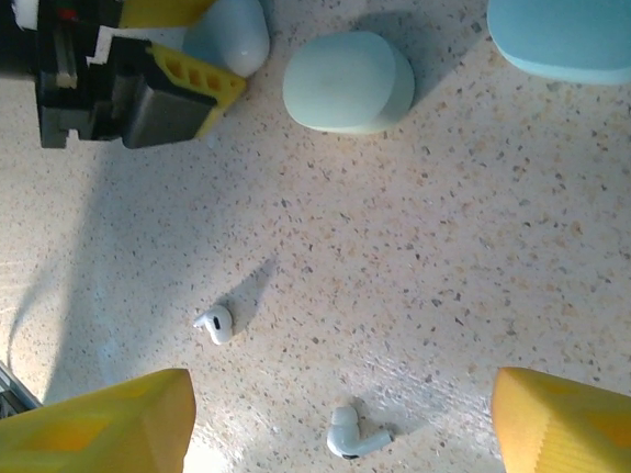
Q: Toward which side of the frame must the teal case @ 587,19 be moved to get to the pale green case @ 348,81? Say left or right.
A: left
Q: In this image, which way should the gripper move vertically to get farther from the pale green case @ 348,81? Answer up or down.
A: down
